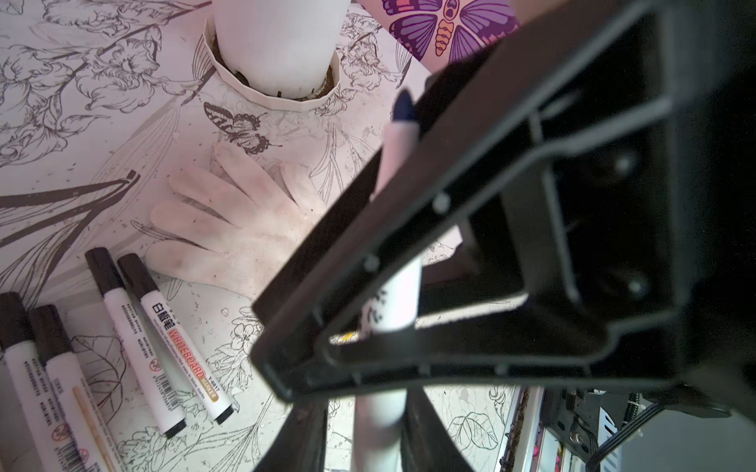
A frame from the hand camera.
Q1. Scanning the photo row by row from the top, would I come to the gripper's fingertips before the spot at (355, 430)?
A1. yes

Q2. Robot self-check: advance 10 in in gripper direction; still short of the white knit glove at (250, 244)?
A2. no

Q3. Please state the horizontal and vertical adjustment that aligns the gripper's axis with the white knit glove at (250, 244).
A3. left by 10.7 cm, then down by 3.4 cm

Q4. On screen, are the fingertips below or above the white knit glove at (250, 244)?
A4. below

